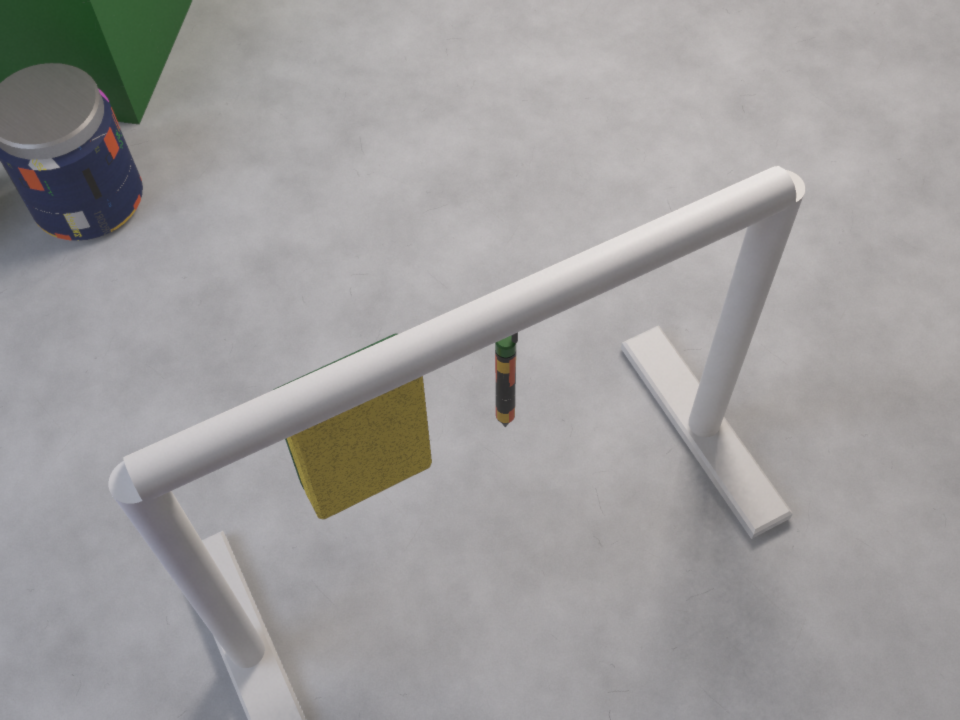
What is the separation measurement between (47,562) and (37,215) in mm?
261

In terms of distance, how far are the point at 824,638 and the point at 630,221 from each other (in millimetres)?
332

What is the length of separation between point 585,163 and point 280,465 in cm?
33.3

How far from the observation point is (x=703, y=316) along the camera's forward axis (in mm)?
821

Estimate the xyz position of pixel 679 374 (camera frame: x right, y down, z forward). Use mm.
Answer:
(135, 10, 784)

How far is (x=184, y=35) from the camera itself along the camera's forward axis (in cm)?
97.0

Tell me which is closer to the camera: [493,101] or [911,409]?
[911,409]

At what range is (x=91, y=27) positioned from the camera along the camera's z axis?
833 mm

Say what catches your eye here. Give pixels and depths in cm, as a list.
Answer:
- pen [505, 380]: 56.7 cm

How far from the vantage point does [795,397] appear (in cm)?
78.7

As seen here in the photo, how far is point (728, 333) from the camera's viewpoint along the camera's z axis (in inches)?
25.64

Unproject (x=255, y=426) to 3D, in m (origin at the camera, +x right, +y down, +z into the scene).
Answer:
(-0.094, 0.028, 0.481)

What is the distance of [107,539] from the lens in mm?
743

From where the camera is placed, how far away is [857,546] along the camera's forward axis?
0.733 metres

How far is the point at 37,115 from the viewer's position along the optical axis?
2.575ft

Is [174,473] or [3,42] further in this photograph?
[3,42]

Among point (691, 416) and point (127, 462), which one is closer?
point (127, 462)

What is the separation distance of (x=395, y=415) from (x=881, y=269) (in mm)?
454
